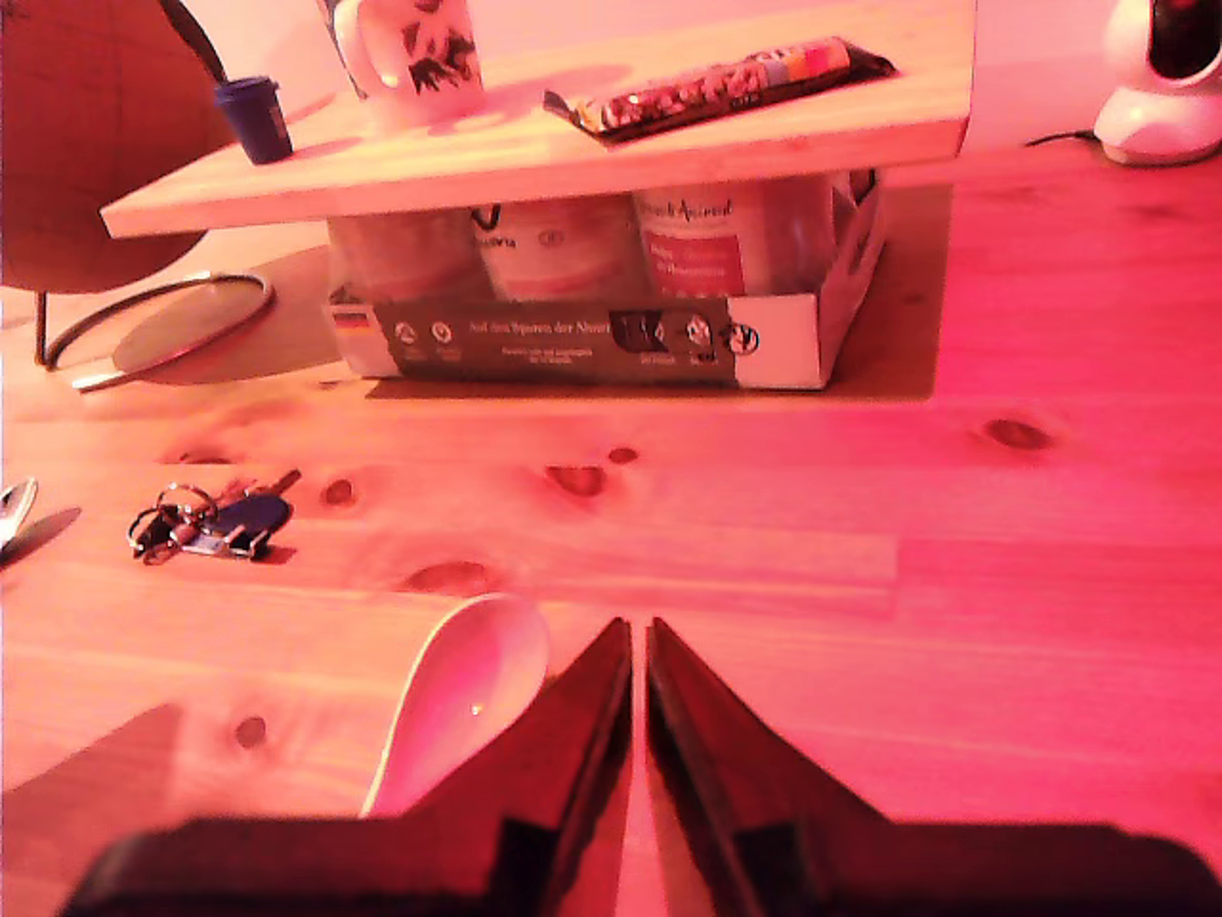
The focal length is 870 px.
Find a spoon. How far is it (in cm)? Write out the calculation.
Location: (482, 663)
Edges: (376, 772), (538, 610)
Size in the image = sqrt((538 - 376)**2 + (772 - 610)**2) = 229 px
Real size ~ 7.8 cm
Distance from the camera = focal length * real size / size in the image = 870 * 7.8 / 229 = 29.6 cm
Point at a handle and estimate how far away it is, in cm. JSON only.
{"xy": [350, 33], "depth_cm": 48.0}
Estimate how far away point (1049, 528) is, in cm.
34.3
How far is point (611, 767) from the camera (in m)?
0.10
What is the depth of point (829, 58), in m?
0.39
